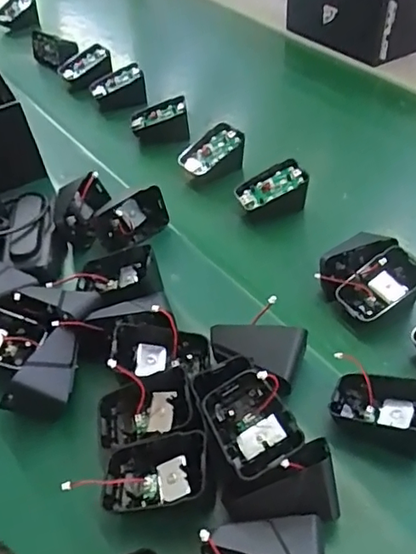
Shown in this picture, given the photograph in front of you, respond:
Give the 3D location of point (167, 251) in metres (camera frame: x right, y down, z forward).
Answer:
(-0.037, -0.023, 0.514)

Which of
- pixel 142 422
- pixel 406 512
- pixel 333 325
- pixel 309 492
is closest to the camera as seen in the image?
pixel 309 492

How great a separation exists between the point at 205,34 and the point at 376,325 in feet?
3.114

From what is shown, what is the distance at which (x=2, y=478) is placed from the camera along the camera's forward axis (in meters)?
0.381

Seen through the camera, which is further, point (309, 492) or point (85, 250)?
point (85, 250)

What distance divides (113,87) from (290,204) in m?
0.325

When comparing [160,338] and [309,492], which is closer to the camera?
[309,492]

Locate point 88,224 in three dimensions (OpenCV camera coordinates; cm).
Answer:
(-11.4, -4.9, 53.9)

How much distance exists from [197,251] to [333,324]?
0.496 feet

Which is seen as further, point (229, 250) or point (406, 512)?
point (229, 250)

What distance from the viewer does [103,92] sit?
28.93 inches

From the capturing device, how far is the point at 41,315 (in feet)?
1.439

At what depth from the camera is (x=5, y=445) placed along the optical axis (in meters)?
0.389

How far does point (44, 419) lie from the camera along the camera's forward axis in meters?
0.391

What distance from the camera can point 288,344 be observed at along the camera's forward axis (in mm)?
370

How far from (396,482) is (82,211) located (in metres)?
0.363

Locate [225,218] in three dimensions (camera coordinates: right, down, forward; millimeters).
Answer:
(19, -58, 556)

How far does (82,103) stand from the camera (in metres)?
0.761

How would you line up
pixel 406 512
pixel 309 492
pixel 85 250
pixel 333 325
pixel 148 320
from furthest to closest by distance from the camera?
pixel 85 250 → pixel 333 325 → pixel 148 320 → pixel 406 512 → pixel 309 492

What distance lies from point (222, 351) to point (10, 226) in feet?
0.835

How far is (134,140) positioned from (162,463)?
438 mm

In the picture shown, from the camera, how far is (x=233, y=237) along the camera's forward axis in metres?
0.534

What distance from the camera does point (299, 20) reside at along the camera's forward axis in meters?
0.882
